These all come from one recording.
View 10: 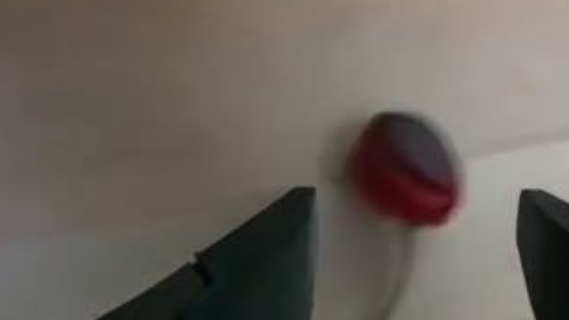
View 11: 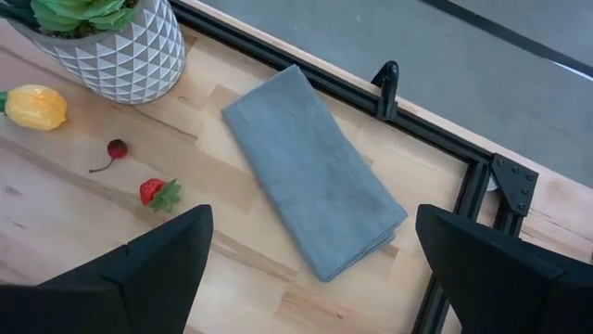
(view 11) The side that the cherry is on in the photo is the left.
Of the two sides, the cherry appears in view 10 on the right.
